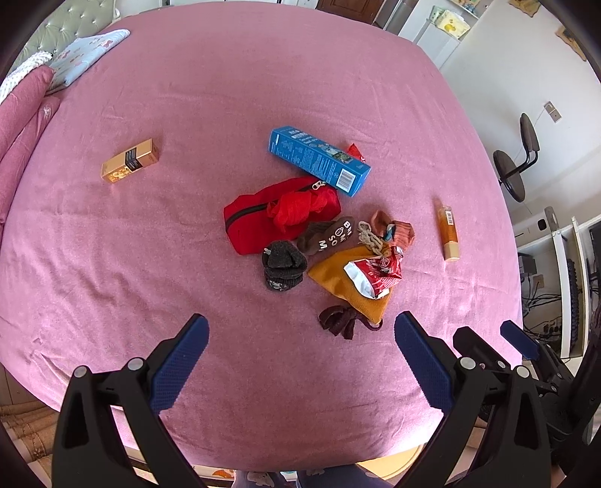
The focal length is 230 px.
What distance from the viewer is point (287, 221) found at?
1.087 ft

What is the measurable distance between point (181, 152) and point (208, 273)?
0.799 ft

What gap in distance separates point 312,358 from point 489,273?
48.3 cm

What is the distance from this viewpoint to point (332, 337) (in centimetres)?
33.0

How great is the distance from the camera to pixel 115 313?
0.268m

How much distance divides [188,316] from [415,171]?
541mm

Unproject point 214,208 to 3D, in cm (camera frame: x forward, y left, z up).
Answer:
(35.1, 14.1, 6.9)

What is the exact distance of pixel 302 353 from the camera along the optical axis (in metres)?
0.314

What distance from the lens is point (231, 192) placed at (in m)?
0.365

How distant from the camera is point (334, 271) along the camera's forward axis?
325mm

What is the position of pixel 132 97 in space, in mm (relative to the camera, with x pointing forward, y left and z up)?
(381, 448, 406)

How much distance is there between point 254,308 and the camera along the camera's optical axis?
32.1cm

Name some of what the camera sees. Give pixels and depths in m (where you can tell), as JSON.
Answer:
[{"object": "blue carton", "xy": [319, 160], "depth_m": 0.344}, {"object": "orange cloth pouch", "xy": [346, 285], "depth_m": 0.310}, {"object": "red zip pouch", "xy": [278, 217], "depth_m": 0.319}, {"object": "gold box", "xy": [129, 165], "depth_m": 0.323}, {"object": "small red wrapper", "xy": [355, 151]}, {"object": "blue patterned pillow", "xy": [86, 52]}]

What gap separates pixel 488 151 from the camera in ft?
4.598

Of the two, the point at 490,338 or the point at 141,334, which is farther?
the point at 490,338

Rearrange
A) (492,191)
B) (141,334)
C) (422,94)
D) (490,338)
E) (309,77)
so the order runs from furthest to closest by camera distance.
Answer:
(422,94), (492,191), (309,77), (490,338), (141,334)

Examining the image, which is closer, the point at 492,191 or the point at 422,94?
the point at 492,191

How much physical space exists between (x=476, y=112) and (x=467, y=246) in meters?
2.079
